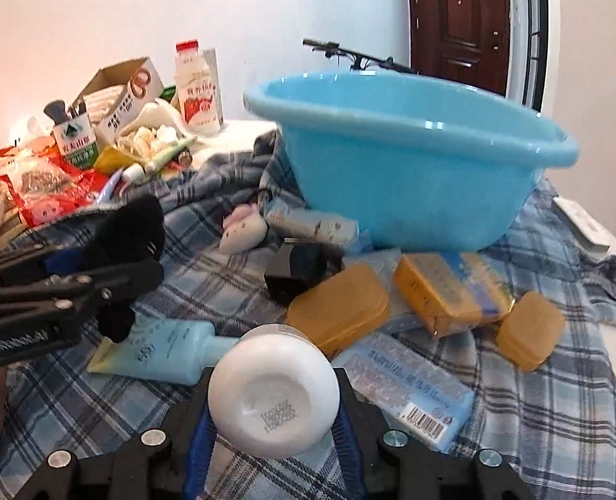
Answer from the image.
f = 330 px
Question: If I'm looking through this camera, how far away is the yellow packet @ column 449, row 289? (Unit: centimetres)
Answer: It's roughly 17.6 cm from the lens.

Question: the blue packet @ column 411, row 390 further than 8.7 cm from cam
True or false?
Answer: true

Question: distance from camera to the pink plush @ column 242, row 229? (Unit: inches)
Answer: 10.1 in, roughly.

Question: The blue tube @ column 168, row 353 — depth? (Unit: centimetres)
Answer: Roughly 17.0 cm.

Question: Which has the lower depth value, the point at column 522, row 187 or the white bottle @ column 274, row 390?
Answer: The white bottle @ column 274, row 390 is nearer the lens.

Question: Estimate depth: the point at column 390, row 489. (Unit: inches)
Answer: 2.3 in, roughly.

